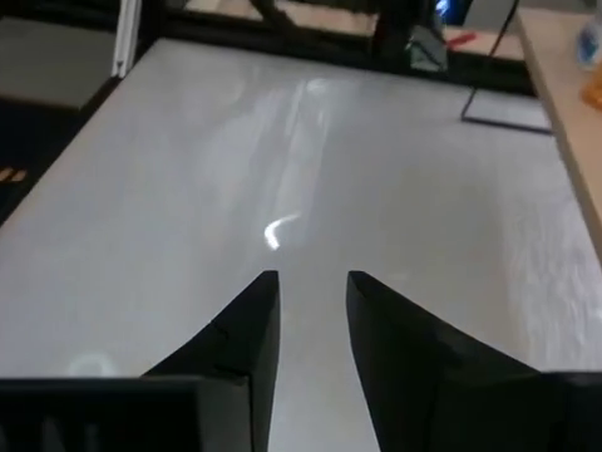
Prompt: how far is pixel (386, 240) from pixel (35, 167) in real life
I need it in millimeters. Digits only.
Response: 402

Prompt: Please give distance of pixel (536, 355) from pixel (255, 303). I need it in millimeters. Digits only.
Response: 361

Prompt: Find the depth of pixel (5, 305). I need it in millimeters. Digits only.
Response: 347

